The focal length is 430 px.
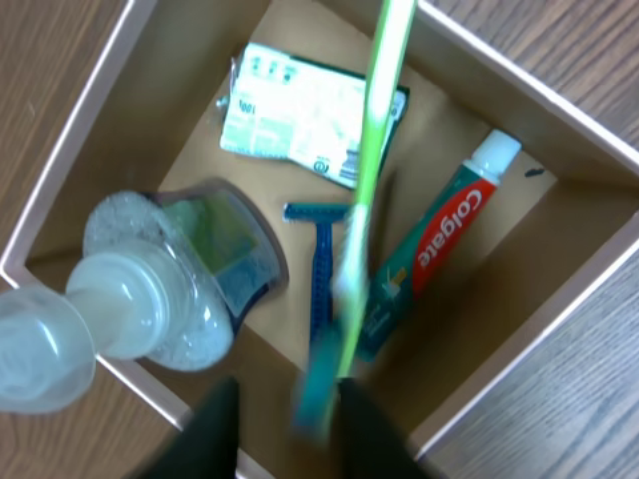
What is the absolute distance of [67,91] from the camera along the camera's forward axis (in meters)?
0.274

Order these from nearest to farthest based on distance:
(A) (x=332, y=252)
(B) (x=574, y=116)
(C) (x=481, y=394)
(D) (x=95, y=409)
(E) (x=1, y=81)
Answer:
(B) (x=574, y=116), (C) (x=481, y=394), (A) (x=332, y=252), (E) (x=1, y=81), (D) (x=95, y=409)

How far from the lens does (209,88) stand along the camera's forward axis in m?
0.244

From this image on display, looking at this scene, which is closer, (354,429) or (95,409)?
(354,429)

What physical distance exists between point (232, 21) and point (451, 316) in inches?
7.43

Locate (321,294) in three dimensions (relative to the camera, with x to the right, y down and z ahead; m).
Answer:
(0.001, 0.033, 0.260)

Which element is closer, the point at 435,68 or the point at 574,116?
the point at 574,116

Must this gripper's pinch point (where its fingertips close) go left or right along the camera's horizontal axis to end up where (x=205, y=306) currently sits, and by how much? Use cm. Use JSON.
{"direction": "left", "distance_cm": 3.7}

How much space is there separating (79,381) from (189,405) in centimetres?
8.2

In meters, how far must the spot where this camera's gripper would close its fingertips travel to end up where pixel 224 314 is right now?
0.083

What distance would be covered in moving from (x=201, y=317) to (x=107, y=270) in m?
0.040

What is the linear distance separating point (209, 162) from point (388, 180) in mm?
108

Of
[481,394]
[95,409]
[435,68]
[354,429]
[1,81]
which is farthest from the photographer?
[95,409]

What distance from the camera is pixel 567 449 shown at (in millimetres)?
256

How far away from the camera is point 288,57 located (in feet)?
0.715

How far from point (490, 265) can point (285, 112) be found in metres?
0.135

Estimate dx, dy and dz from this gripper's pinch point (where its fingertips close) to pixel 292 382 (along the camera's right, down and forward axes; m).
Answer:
(-0.010, 0.052, 0.164)

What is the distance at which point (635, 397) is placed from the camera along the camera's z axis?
244mm

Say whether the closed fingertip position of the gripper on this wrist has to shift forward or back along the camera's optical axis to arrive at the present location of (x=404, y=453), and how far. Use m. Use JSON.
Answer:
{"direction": "back", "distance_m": 0.032}

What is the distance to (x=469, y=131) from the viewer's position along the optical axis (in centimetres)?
23.2

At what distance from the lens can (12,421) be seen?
1.106 ft

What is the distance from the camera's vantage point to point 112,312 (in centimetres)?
13.3

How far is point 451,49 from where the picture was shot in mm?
151

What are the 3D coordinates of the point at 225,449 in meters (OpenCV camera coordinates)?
(-0.016, 0.036, 0.072)

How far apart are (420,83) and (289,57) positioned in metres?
0.070

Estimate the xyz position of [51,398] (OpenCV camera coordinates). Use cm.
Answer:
(-7.4, 4.4, 11.4)

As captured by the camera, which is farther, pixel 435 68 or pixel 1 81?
pixel 1 81
